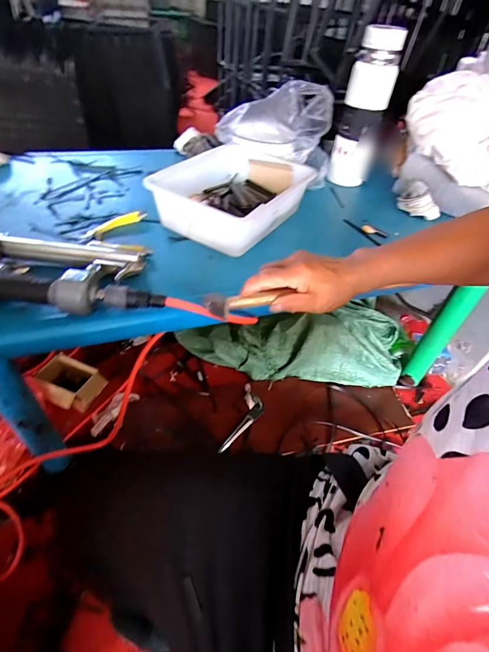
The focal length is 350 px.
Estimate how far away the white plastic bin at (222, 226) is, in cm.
64.0
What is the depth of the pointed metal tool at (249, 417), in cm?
88.5
